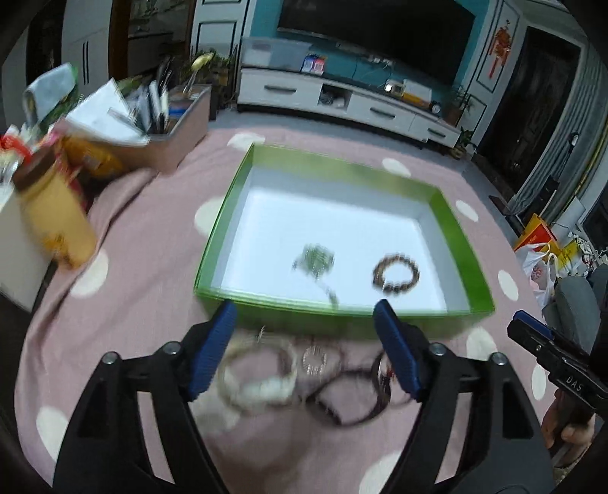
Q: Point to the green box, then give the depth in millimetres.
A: (452,224), 269 millimeters
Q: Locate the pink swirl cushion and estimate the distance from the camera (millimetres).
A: no pink swirl cushion in this image
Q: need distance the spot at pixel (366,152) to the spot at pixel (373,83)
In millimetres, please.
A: 1773 millimeters
